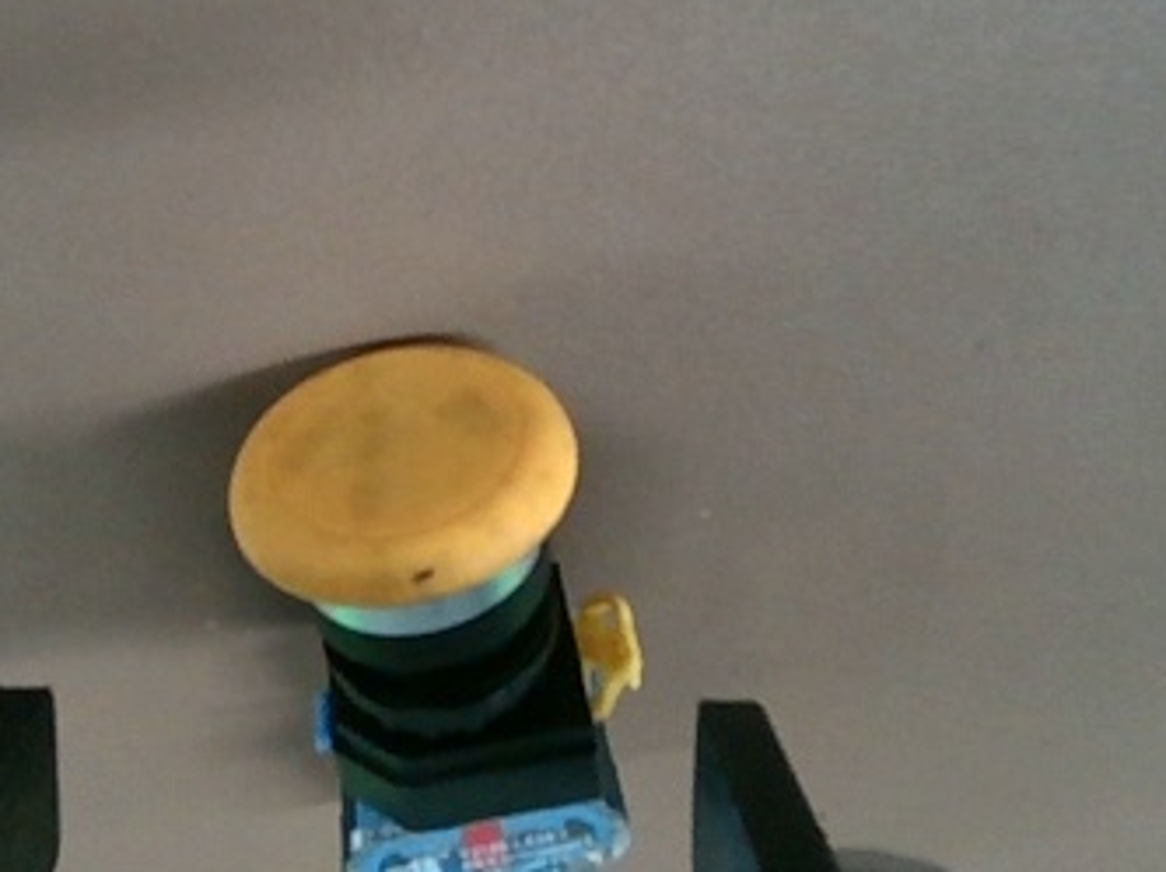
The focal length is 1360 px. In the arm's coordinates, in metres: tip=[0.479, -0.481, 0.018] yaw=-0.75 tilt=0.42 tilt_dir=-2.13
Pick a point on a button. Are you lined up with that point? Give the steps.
Button: pixel (432, 656)
Where the gripper would land: (373, 797)
Error right in the picture ≈ 0.008 m
Error up in the picture ≈ 0.027 m
Picture right, in the arm's axes = (cos(yaw), sin(yaw)) = (cos(-0.75), sin(-0.75)) = (0.732, -0.682)
Picture up, in the arm's axes = (-sin(yaw), cos(yaw)) = (0.682, 0.732)
Move = error right · picture right + error up · picture up = 0.008 · (0.732, -0.682) + 0.027 · (0.682, 0.732) = (0.024, 0.014) m
Goal = tip + move = (0.479, -0.481) + (0.024, 0.014) = (0.503, -0.467) m
Length of the move = √(0.024² + 0.014²) = 0.028 m
Lined up (within 0.02 m)? 0.028 ≥ 0.02, so no
